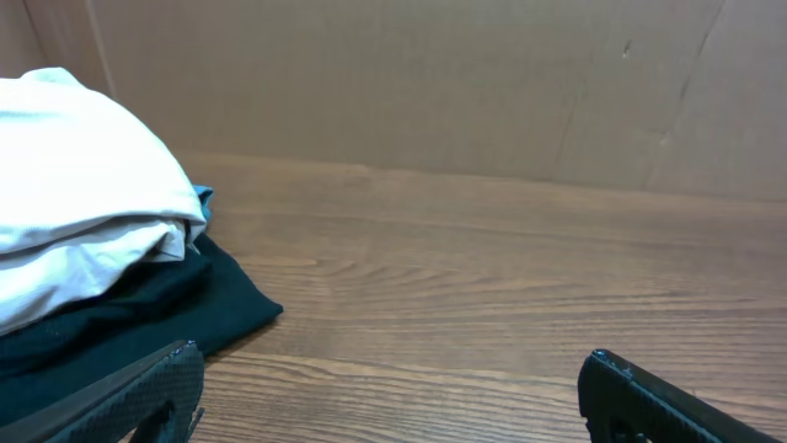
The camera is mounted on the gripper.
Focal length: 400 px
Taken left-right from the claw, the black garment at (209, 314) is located 13.4 centimetres to the left.
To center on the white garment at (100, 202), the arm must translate left.
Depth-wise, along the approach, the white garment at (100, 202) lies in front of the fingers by 15.0 centimetres.
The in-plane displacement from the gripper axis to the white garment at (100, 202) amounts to 17.9 centimetres to the left and 2.3 centimetres down.
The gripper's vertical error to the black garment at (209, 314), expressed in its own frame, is 11.4 centimetres down.
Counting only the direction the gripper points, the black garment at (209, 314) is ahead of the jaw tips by 15.9 centimetres.
